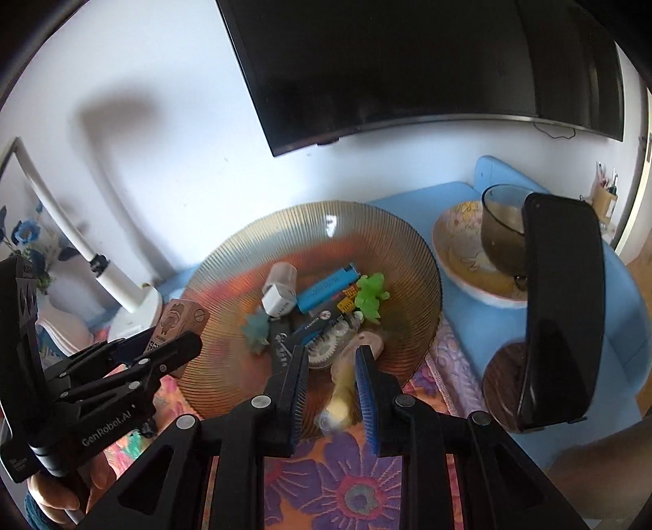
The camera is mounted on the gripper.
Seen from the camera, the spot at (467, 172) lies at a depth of 39 cm.
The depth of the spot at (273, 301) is 27 cm.
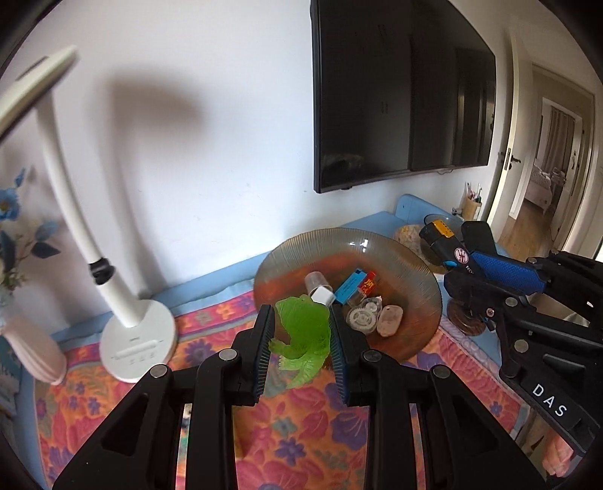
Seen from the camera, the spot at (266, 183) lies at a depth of 40 cm.
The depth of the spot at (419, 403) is 6 cm.
